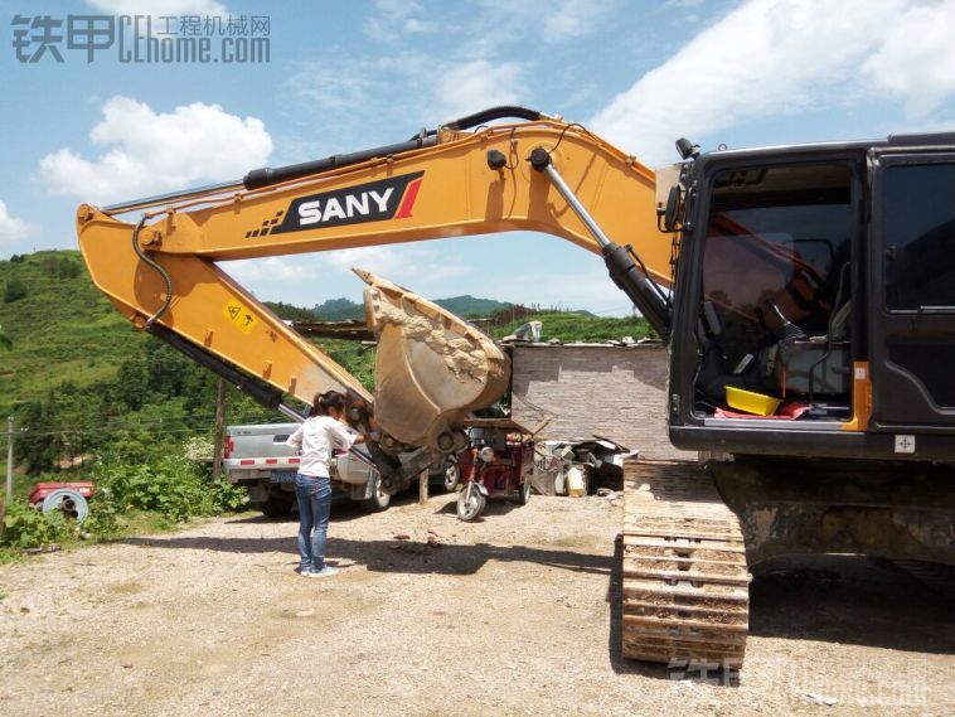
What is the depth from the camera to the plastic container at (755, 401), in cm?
533.2
